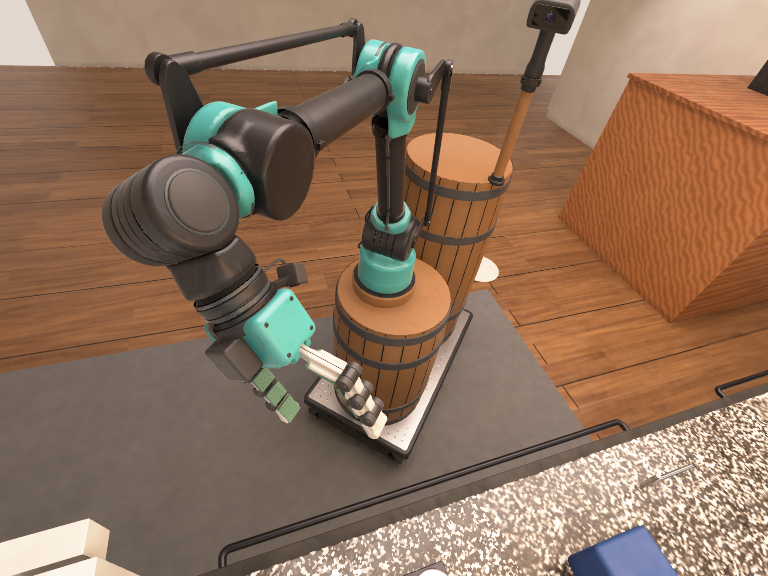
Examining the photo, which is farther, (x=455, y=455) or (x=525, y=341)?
(x=525, y=341)

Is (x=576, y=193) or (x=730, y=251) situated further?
(x=576, y=193)

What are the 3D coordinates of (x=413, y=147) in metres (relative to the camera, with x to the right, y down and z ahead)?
(0.099, -0.472, 1.256)

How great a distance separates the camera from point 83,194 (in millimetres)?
2569

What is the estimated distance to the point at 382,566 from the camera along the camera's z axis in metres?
0.524

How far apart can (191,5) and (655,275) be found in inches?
204.38

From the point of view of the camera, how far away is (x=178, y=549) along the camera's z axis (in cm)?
125.0

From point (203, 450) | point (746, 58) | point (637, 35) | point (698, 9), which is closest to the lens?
point (203, 450)

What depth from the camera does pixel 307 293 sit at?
2.140 meters

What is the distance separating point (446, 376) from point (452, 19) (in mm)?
5189

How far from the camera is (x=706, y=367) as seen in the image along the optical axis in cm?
206.3

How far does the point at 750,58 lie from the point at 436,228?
3.230 m

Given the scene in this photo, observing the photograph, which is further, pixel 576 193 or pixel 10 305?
pixel 576 193

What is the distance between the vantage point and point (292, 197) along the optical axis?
0.363 metres

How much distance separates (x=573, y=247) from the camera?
273.3 centimetres

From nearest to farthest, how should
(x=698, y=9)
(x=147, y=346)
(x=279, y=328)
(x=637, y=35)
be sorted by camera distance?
1. (x=279, y=328)
2. (x=147, y=346)
3. (x=698, y=9)
4. (x=637, y=35)

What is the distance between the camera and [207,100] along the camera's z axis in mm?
3906

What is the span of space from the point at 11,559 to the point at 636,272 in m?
2.929

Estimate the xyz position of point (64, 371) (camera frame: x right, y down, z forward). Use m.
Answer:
(-1.405, 0.367, 1.646)

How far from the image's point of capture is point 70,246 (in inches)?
86.86

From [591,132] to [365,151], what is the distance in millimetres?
2521

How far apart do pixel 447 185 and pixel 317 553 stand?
964 mm

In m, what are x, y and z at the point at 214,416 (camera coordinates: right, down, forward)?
(-0.714, 0.541, 1.576)
